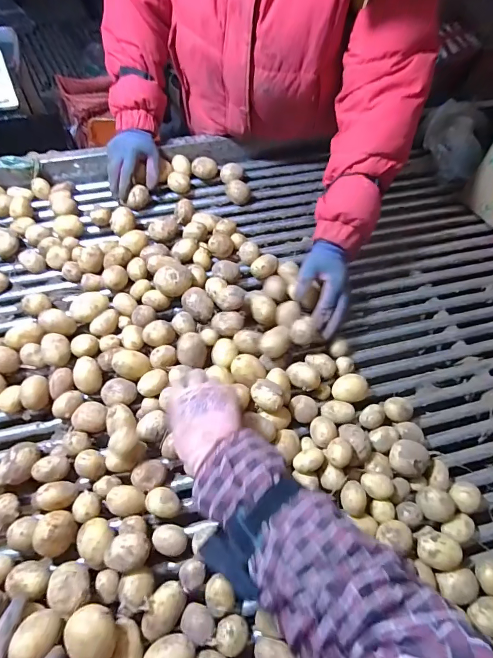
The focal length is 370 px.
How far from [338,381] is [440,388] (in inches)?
6.64

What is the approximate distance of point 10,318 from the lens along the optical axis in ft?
2.069

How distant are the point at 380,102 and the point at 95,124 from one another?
0.902 metres

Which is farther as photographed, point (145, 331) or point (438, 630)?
point (145, 331)

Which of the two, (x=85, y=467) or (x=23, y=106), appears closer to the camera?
(x=85, y=467)

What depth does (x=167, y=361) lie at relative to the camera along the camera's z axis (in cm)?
56.3

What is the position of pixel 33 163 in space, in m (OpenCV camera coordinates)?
(-0.417, -0.324, 0.734)

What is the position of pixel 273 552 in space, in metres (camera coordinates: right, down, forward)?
(0.022, 0.184, 0.308)

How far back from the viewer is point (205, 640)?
0.406m

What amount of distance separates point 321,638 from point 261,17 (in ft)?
2.446

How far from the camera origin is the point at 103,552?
16.95 inches

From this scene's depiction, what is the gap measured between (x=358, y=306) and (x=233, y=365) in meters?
0.255

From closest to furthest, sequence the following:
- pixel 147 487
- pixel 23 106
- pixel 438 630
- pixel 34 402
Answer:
1. pixel 438 630
2. pixel 147 487
3. pixel 34 402
4. pixel 23 106

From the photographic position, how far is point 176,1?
617 mm

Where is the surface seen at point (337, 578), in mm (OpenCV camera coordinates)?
(68, 187, 281)

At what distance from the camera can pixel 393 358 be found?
61.5 cm

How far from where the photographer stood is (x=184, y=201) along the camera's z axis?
2.329 feet

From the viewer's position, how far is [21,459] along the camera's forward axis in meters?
0.481

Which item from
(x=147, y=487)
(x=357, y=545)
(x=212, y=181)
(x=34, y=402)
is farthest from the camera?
(x=212, y=181)

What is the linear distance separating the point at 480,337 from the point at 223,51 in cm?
64.5

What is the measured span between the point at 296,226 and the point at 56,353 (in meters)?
0.491

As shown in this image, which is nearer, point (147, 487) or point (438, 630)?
point (438, 630)

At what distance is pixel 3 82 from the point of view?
1082 millimetres
